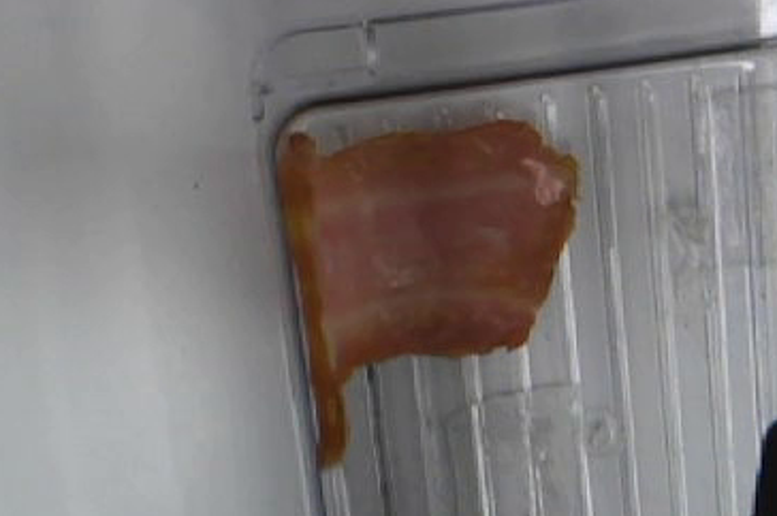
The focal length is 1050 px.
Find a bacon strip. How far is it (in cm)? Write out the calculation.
Position in the image: (427, 235)
Edge pixels: (301, 300), (556, 262)
Apparent span = √((556 − 301)² + (300 − 262)²) = 258 px
Actual span ≈ 5.7 cm
Distance from the camera = focal length × actual span / apparent span = 1050 × 5.7 / 258 = 23.2 cm
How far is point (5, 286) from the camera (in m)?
0.223
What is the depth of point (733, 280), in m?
0.242
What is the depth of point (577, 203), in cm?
23.5
